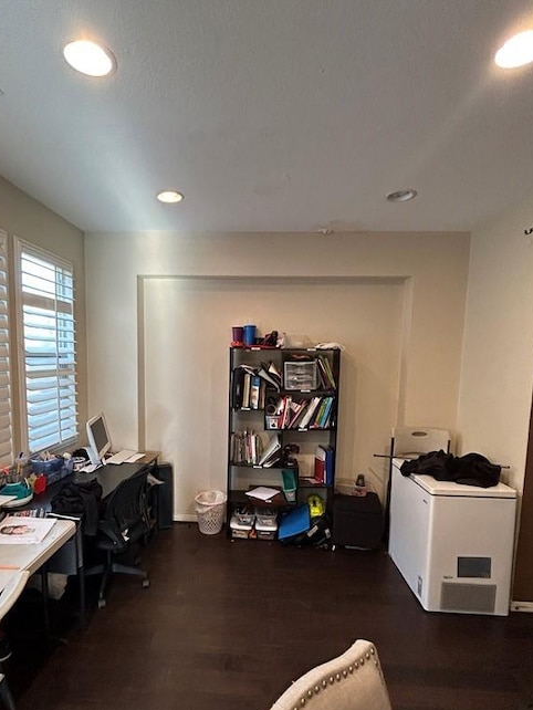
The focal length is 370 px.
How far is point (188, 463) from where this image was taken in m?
3.44

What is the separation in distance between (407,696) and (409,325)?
2.59m

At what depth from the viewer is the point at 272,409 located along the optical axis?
3.23 metres

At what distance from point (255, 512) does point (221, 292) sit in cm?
209

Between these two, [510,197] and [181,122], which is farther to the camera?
[510,197]

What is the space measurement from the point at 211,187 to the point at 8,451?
2.16 metres

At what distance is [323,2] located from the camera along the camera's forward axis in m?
1.25

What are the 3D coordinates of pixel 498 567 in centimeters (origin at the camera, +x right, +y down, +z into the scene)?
(145, 135, 230)

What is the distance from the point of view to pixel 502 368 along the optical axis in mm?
2718

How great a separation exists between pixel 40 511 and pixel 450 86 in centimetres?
280

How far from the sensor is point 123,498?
2217mm

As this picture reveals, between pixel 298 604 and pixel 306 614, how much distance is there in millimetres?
107

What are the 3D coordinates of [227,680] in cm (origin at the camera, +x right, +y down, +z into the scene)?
(-19, 161, 164)

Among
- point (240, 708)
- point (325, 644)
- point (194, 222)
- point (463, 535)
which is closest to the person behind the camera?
point (240, 708)

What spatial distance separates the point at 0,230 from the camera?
2.25 m

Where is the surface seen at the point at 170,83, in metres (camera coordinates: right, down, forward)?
(-0.39, -1.06, 1.55)

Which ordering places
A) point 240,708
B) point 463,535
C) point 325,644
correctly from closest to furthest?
point 240,708 < point 325,644 < point 463,535

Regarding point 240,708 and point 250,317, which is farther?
point 250,317

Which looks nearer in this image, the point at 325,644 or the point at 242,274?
the point at 325,644

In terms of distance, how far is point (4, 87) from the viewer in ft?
5.10

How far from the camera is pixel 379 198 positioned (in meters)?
2.67

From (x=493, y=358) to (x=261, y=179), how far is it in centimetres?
208

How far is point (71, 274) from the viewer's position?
3.09 metres
